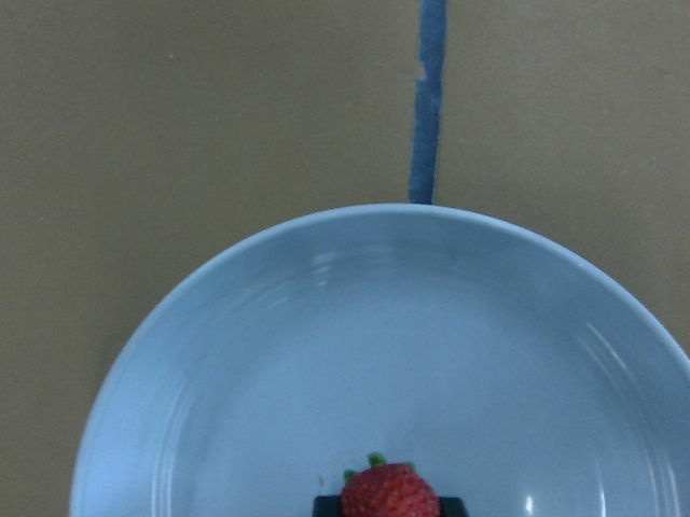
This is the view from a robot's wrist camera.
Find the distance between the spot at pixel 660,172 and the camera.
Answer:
~16.9 centimeters.
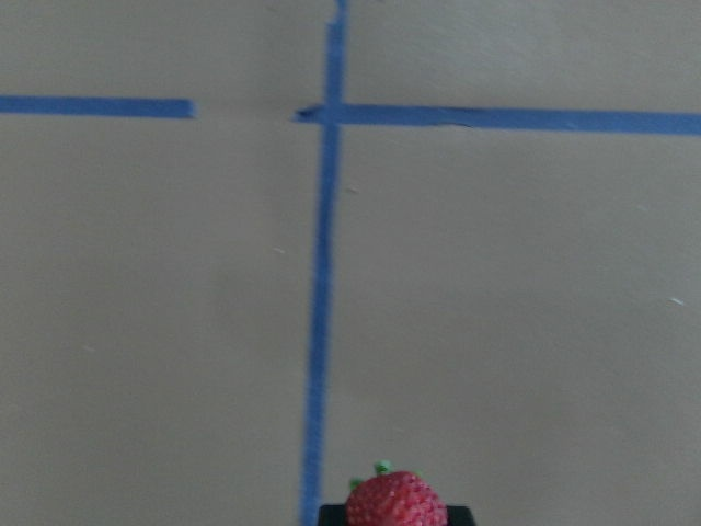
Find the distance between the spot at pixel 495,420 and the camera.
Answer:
~23.5 centimeters.
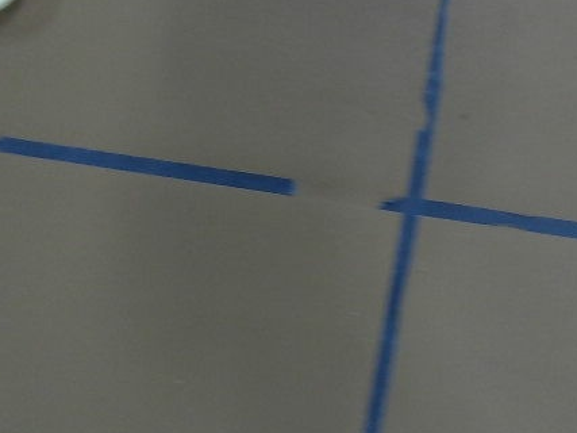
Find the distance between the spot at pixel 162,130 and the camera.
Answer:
~38.8 centimeters.
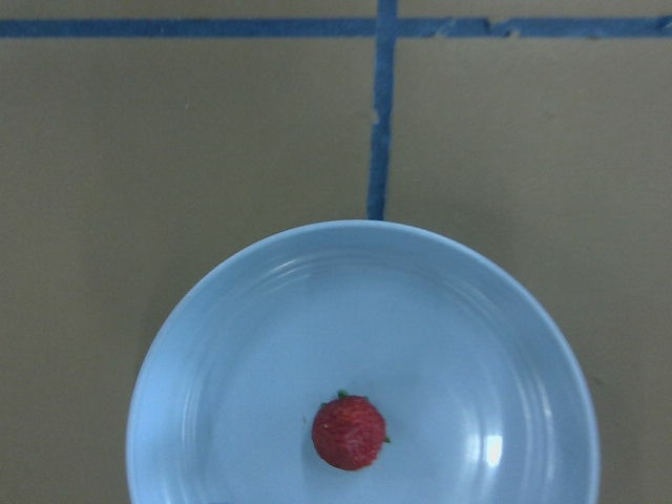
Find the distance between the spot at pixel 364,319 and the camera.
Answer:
~22.9 centimeters.
